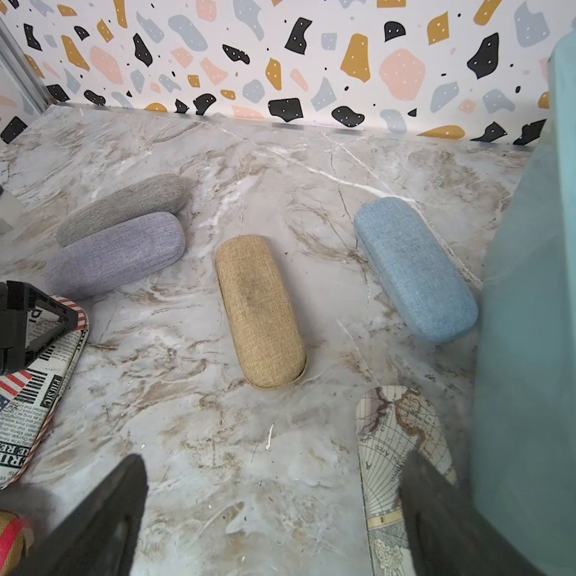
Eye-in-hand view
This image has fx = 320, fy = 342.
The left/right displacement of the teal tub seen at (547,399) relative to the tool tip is 11.5 centimeters to the right.
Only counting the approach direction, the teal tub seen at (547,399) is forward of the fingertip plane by 4.1 centimeters.
